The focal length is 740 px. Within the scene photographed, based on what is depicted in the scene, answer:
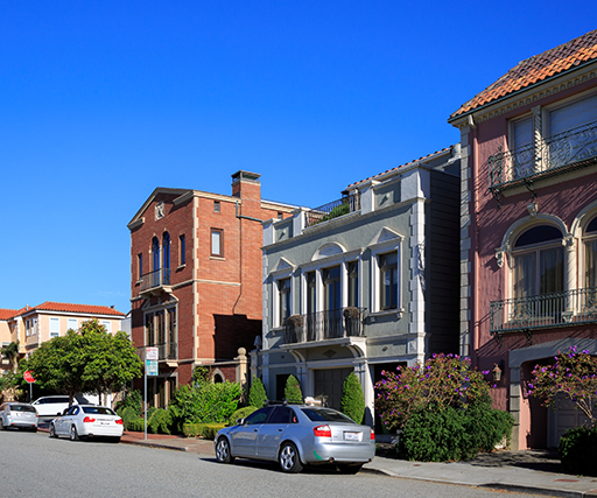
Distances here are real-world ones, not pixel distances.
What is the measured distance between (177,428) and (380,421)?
8.48m

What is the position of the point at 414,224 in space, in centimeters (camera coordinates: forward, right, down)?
(2085, 327, -69)

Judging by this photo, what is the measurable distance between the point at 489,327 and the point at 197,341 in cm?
1637

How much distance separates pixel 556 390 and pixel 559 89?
7396 mm

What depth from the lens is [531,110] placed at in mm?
18239

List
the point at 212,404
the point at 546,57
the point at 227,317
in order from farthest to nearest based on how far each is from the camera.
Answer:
the point at 227,317 → the point at 212,404 → the point at 546,57

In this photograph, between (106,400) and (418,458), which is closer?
(418,458)

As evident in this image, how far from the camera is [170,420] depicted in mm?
27407

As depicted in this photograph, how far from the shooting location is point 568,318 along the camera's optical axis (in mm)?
16647

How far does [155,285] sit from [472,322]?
65.0ft

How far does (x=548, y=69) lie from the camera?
1786 centimetres

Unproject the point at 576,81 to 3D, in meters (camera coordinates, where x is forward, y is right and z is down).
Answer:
(17.12, 6.42, -3.88)

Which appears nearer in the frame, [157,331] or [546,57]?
[546,57]

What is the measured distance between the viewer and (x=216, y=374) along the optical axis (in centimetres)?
3028

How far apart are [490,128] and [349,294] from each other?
23.4 feet

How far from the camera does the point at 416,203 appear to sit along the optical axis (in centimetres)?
2084

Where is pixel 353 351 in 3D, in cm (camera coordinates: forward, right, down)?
(2275, 171, 316)

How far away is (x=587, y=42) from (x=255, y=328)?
65.8ft

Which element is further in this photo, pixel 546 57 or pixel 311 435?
pixel 546 57

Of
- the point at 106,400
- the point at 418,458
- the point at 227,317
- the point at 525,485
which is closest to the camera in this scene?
the point at 525,485

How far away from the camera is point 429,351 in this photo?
20.7 meters

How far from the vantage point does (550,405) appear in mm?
17008

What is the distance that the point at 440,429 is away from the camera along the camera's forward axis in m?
16.2
